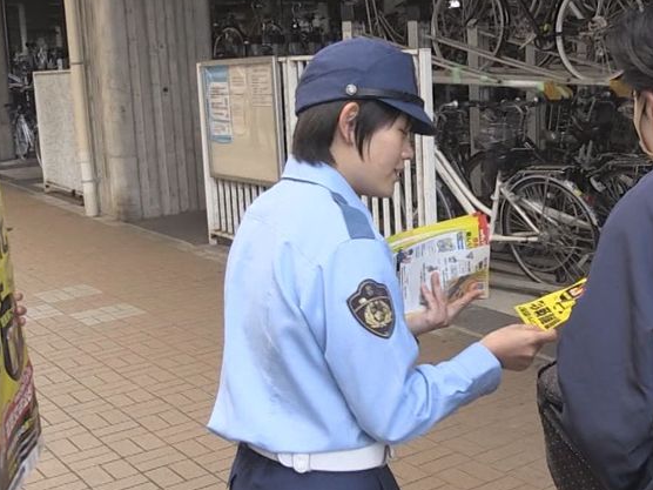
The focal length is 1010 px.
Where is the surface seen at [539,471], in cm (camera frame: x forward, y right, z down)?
(417, 89, 95)

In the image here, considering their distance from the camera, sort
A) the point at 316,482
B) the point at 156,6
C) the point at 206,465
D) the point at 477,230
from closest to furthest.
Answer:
the point at 316,482
the point at 477,230
the point at 206,465
the point at 156,6

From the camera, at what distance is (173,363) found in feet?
19.7

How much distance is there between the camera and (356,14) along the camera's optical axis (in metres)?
14.0

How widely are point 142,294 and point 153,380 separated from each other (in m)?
2.08

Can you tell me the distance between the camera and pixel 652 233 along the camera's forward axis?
141 centimetres

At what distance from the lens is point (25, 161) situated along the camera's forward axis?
19072mm

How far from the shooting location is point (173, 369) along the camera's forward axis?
590 cm

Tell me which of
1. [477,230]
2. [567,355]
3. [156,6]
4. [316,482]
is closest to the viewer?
[567,355]

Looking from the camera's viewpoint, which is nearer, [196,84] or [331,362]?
[331,362]

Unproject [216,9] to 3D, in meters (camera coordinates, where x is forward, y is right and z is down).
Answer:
(24.28, -2.55, -5.53)

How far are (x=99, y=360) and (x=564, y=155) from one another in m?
3.69

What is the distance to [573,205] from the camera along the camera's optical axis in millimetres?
6729

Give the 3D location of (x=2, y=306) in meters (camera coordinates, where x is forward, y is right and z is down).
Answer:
(2.44, -0.74, 0.14)

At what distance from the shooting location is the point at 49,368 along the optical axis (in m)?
6.16

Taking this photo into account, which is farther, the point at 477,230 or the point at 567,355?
the point at 477,230

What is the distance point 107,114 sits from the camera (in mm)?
10596

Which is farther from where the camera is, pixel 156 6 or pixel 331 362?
pixel 156 6

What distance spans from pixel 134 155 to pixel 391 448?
30.2ft

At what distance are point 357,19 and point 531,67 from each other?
592 cm

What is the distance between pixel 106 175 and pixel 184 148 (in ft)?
2.88

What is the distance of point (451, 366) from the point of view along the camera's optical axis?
71.2 inches

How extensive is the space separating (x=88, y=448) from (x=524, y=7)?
6038 millimetres
